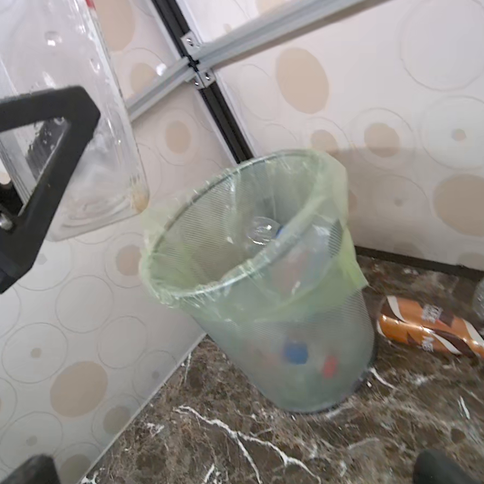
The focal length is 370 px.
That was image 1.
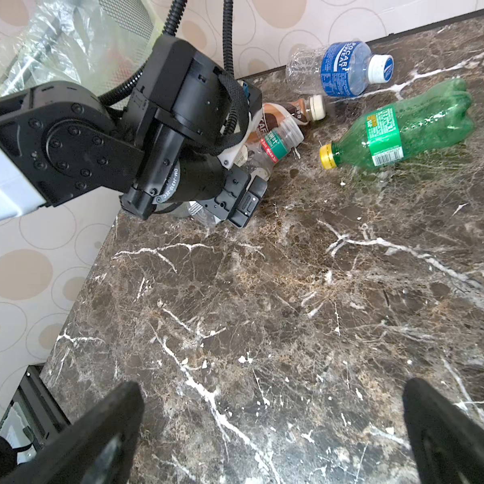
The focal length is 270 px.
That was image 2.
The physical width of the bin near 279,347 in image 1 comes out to twenty-three centimetres.
